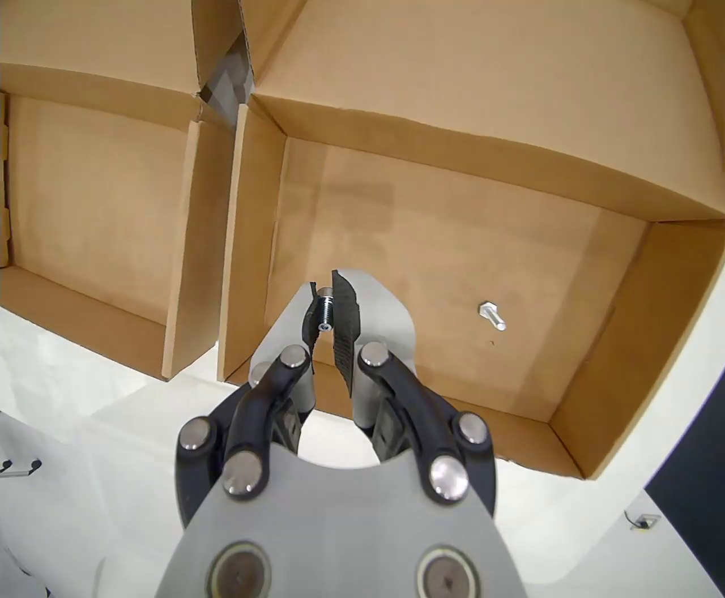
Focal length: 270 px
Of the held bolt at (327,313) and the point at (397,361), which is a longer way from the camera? The held bolt at (327,313) is further away.
